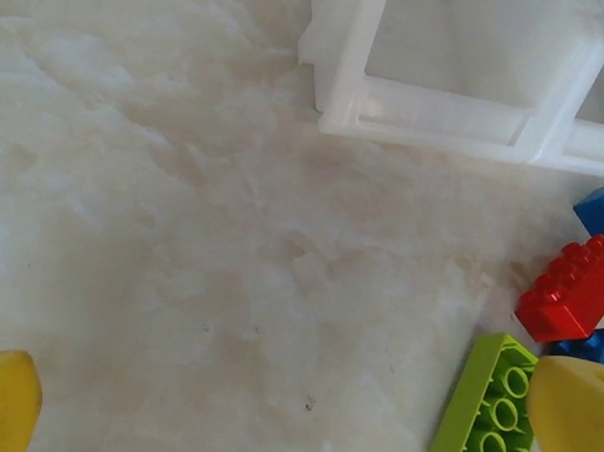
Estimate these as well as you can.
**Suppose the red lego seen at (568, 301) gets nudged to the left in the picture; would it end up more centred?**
yes

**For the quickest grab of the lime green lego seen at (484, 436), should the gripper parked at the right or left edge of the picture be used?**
right

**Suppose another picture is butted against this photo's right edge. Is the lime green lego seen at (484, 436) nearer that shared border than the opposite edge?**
yes

